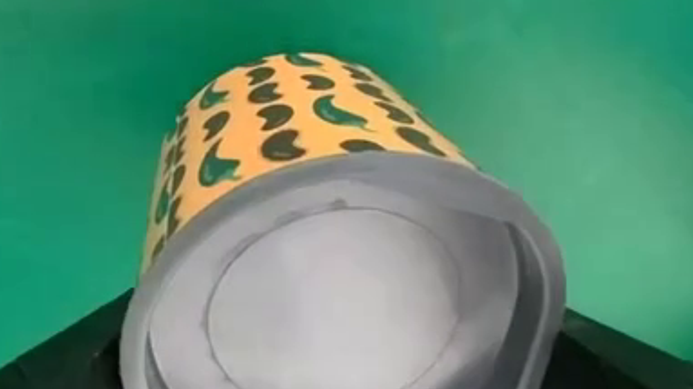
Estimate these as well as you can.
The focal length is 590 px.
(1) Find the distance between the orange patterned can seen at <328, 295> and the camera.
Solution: ~8.8cm
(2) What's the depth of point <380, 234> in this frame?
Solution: ~8.5cm
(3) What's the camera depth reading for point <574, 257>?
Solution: ~18.8cm
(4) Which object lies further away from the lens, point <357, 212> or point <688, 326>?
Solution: Point <688, 326>
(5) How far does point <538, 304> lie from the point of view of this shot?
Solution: ~8.7cm
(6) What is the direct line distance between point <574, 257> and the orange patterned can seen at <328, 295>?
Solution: ~12.3cm
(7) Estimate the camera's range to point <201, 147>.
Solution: ~8.7cm
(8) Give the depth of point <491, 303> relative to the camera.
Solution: ~9.2cm
